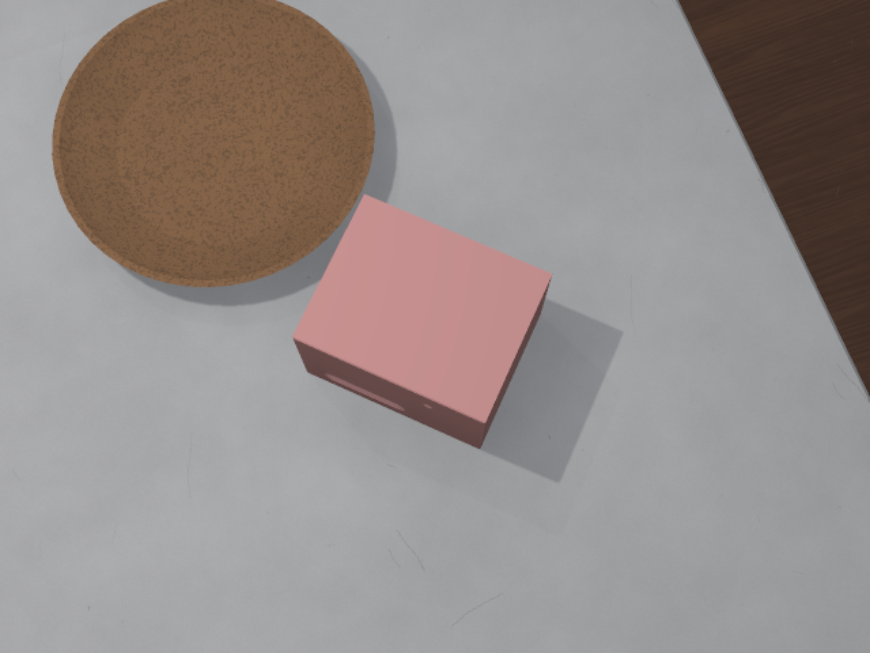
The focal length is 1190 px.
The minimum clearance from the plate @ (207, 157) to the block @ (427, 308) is 1.0 cm.
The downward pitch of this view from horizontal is 74 deg.
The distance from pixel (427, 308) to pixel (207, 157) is 13.4 cm.
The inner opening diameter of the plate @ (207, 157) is 12.8 cm.
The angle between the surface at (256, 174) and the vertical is 90 deg.
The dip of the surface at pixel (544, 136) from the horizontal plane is 0 deg.
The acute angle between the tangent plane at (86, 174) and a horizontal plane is 33 deg.
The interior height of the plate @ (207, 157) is 1.4 cm.
